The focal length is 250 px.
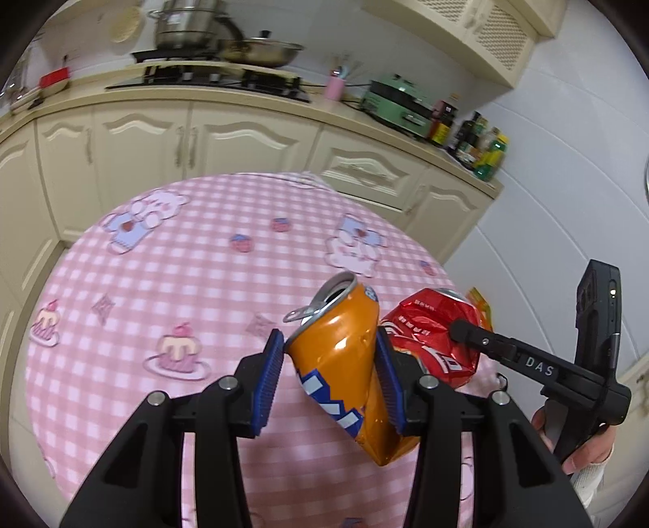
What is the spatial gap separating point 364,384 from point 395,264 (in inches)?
10.88

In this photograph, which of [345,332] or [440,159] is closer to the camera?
[345,332]

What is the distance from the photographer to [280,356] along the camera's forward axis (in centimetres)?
10.6

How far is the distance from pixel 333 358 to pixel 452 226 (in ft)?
3.655

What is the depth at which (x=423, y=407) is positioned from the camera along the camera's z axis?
0.216 ft

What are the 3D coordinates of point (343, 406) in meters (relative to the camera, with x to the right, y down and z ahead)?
(0.007, 0.057, 0.095)

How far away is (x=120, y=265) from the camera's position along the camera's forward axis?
196 millimetres

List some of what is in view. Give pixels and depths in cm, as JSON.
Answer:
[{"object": "orange can", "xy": [345, 365], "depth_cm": 9.8}, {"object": "red can", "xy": [429, 337], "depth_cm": 18.5}]

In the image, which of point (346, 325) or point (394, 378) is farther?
point (346, 325)

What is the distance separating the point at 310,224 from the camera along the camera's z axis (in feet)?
1.143

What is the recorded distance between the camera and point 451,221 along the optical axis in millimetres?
1007

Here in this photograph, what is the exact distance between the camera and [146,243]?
228mm

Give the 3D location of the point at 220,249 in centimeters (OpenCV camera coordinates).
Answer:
(-12.0, -2.5, 26.2)

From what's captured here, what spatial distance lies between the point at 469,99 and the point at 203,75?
4.439 ft

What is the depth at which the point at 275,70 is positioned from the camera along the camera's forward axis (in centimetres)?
59.8

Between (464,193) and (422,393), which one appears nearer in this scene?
(422,393)

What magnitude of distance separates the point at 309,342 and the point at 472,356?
0.492ft

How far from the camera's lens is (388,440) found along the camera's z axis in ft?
0.280
